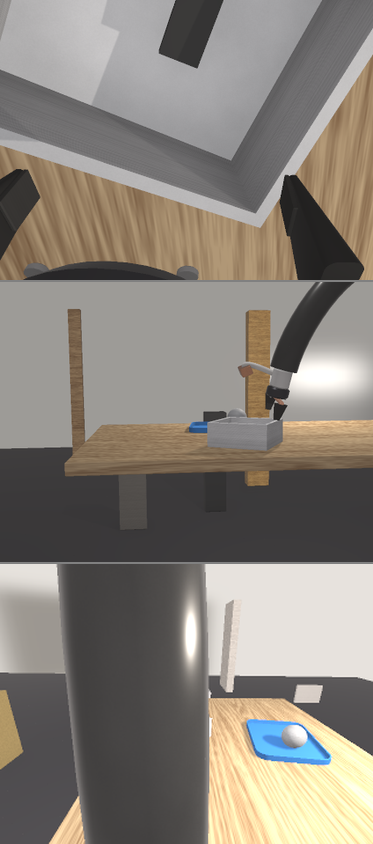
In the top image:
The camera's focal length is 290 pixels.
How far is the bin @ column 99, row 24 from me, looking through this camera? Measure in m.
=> 0.163 m
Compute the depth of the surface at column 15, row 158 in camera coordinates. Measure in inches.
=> 7.6 in
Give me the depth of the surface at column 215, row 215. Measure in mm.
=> 224 mm
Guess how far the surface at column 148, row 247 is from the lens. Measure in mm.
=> 231 mm
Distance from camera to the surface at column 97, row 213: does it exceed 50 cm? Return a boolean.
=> false
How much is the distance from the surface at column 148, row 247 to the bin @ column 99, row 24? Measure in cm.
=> 16.2 cm
